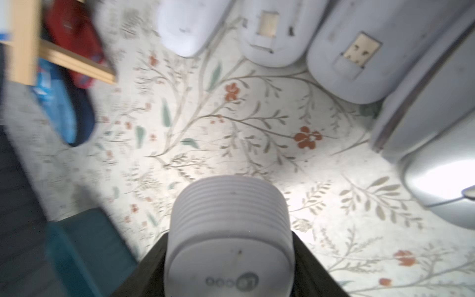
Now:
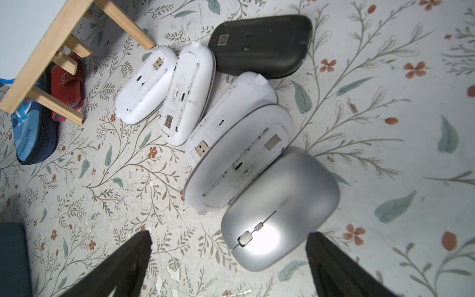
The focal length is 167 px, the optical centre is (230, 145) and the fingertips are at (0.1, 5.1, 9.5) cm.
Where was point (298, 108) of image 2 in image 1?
out of view
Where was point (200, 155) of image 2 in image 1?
[358, 62]
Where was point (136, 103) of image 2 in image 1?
[196, 13]
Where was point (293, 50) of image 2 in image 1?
out of view
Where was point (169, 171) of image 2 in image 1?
[267, 113]
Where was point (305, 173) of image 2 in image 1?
out of view
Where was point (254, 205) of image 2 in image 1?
out of view
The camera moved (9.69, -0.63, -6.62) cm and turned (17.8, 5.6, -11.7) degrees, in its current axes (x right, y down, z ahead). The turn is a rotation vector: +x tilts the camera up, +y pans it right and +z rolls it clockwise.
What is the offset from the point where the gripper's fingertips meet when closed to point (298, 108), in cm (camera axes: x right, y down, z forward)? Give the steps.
In image 1: out of view, so can't triangulate
Depth ≈ 16.6 cm
Right of the camera ≈ 6.8 cm
Down from the camera ≈ -3.4 cm
Offset = (right, down, depth) - fingertips = (6.8, -3.4, 16.6) - (0.1, 5.1, 9.5) = (6.7, -8.5, 7.1) cm
Between the fingers? no
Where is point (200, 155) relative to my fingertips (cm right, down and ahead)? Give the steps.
In image 1: (358, 62)
Lens distortion: small
Corrected for the turn = (358, 62) rotated by (-17.8, -5.6, 11.7) degrees = (333, 144)
Disparity in x = 333 - 200 = 133 px
Pixels from centre = 333 - 230 = 103 px
Depth = (focal length * move right - pixels from centre * move ahead) / disparity = (167 * 9.69 - 103 * (-6.62)) / 133 = (1618.23 - (-681.86)) / 133 = 2300.09 / 133 = 17.3 cm
Right of the camera = (x - centre x) * depth / focal length = (200 - 230) * 17.3 / 167 = -3.1 cm
Down from the camera = (y - centre y) * depth / focal length = (155 - 145) * 17.3 / 167 = 1.0 cm
Offset = (right, down, depth) - fingertips = (-3.1, 1.0, 17.3) - (0.1, 5.1, 9.5) = (-3.2, -4.1, 7.8) cm
Between the fingers? no
